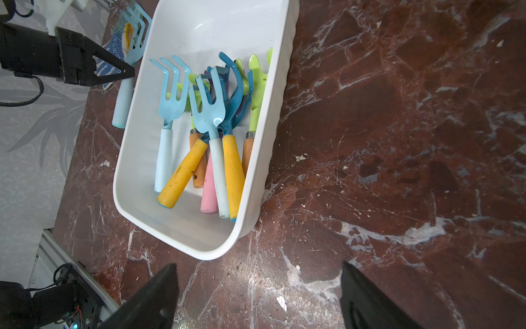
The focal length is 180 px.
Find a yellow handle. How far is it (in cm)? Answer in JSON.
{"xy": [172, 191], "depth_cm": 25.7}
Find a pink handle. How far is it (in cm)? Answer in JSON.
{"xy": [209, 201], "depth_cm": 25.5}
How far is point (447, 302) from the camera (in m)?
0.15
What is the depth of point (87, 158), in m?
0.51
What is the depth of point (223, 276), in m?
0.26
